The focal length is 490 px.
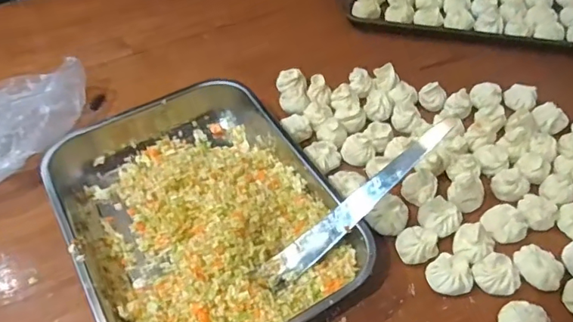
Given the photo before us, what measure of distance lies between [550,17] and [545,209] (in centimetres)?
29.6

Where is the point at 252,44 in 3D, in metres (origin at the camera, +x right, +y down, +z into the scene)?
(-0.038, -0.135, 0.586)

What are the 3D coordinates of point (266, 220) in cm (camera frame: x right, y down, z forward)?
(-1.5, 4.7, 38.9)

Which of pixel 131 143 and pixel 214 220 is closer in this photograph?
pixel 214 220

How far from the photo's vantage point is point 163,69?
0.572m

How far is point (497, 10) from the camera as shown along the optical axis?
0.562 metres

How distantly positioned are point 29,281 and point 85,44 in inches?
12.84

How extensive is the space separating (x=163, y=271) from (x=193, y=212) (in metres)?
0.052

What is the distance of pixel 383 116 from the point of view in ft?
1.534

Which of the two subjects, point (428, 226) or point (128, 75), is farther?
point (128, 75)

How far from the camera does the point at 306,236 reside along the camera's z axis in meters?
0.370

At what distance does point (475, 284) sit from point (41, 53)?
1.807 feet

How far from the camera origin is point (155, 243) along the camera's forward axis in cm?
40.3

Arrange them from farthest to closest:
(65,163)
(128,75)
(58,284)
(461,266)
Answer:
(128,75) → (65,163) → (58,284) → (461,266)

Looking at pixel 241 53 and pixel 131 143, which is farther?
pixel 241 53

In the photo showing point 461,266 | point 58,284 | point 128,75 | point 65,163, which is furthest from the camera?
point 128,75

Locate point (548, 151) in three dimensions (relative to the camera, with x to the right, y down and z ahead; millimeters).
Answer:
(234, -9, 416)

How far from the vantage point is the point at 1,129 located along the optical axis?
45.2cm

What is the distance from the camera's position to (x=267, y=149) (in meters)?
0.445

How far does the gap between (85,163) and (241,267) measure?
0.191 metres

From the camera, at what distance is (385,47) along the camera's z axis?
22.44 inches

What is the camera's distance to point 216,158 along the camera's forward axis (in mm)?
442

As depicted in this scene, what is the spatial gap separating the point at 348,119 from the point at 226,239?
0.564 ft
